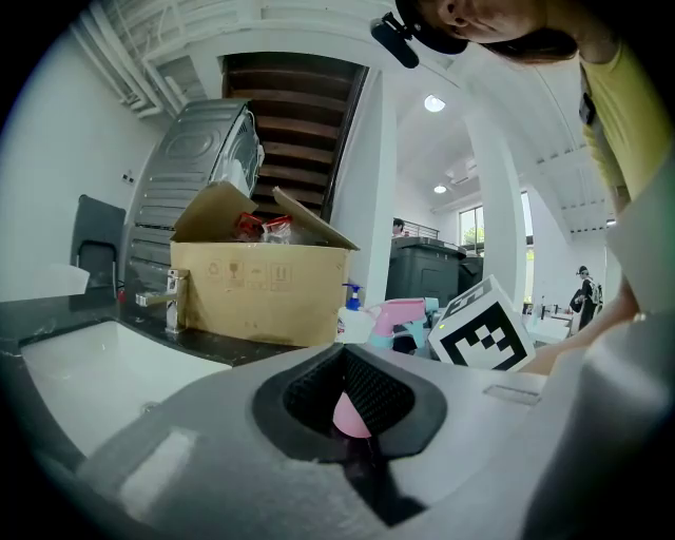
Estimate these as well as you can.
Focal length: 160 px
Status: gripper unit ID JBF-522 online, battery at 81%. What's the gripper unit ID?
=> It's JBF-522.
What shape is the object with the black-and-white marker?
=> It is shaped like a cube.
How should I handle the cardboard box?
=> Support it from underneath with both hands and keep it upright, as its top is open.
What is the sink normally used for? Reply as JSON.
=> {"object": "sink", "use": "washing things with water"}
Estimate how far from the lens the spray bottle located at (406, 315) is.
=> 17.4 cm
